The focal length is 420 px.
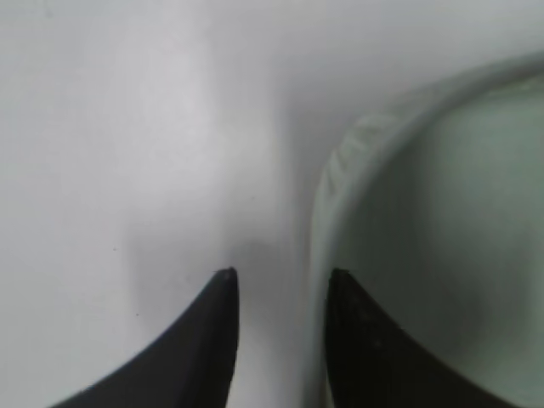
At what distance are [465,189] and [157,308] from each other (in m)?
0.122

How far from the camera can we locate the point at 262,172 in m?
0.145

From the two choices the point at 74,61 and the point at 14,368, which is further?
the point at 14,368

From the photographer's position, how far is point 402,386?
0.218 ft

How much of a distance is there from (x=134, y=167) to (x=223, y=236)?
1.53 inches

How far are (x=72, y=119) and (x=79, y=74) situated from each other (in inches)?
0.59

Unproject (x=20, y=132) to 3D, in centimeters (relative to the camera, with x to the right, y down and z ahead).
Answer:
(-8.5, -2.0, 14.1)

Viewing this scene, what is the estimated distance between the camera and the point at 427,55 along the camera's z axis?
13.8 cm

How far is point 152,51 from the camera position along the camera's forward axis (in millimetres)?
136

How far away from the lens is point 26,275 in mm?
152

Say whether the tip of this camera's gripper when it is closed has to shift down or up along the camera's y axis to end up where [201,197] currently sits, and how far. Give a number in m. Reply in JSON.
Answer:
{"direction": "up", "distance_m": 0.031}

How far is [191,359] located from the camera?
2.94 inches

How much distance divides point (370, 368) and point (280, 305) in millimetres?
82

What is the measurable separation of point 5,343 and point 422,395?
15.8cm

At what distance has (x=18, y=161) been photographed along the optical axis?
0.143 m

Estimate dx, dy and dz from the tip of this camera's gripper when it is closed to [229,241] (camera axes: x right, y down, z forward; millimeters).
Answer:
(-19, -15, 29)

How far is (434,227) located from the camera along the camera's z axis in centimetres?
15.7

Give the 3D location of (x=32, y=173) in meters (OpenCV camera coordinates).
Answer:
(-0.083, -0.006, 0.144)

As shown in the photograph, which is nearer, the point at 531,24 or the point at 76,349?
the point at 531,24

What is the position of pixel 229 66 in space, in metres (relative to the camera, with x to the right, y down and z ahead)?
(-0.015, -0.041, 0.137)

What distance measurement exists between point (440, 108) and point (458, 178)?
2.7cm

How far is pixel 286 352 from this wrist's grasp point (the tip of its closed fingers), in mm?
46

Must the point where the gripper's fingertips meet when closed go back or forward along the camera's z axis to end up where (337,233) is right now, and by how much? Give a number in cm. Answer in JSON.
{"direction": "forward", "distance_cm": 3.6}

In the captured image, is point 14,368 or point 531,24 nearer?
point 531,24

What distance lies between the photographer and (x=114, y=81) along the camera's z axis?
0.138 meters
